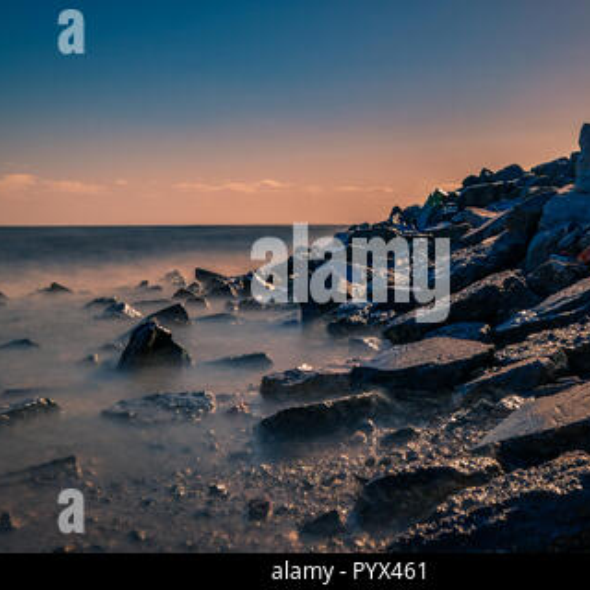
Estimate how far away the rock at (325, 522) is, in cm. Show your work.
Edge pixels: (300, 531), (345, 518)
Actual size ≈ 33.7 cm
Size in pixels = √((345 - 300)² + (531 - 518)²) = 47 px
Focal length ≈ 480 px
Distance from the camera = focal length × actual size / size in pixels = 480 × 33.7 / 47 = 344.2 cm
